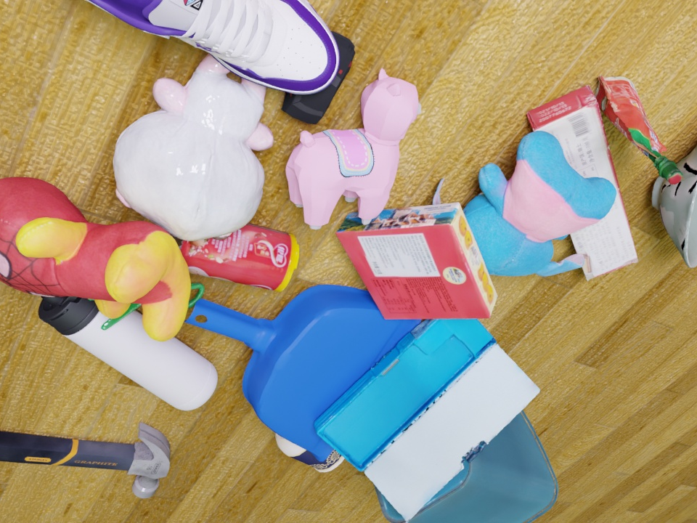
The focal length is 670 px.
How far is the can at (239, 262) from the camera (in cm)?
71.4
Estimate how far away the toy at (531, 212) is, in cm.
75.4
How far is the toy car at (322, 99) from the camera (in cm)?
62.3
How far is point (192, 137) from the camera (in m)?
0.56
